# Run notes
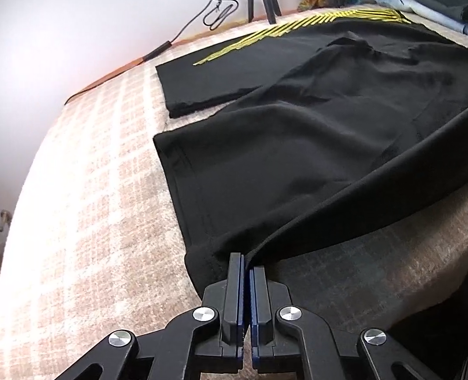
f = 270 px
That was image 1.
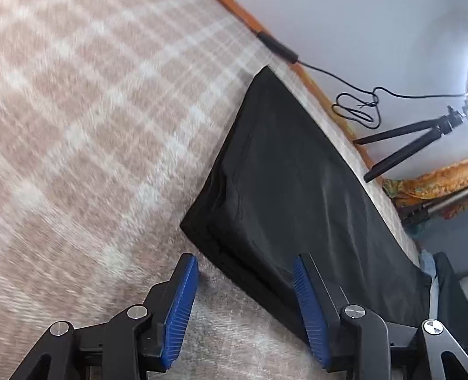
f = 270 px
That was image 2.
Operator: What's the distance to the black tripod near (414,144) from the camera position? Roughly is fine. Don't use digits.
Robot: thirty-seven centimetres
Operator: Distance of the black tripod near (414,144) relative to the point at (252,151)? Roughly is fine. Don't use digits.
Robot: thirty-four centimetres
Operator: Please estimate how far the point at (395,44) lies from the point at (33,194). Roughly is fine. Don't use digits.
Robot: forty-seven centimetres
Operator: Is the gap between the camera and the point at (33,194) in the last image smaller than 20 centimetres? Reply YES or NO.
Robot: YES
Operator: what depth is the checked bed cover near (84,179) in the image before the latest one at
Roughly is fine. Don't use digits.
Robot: twenty-five centimetres
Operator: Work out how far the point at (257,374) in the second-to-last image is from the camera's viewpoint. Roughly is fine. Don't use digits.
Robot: eleven centimetres
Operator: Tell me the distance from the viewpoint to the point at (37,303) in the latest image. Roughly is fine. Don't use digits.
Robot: eight centimetres
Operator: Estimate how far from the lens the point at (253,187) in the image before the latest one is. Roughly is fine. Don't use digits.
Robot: eighteen centimetres
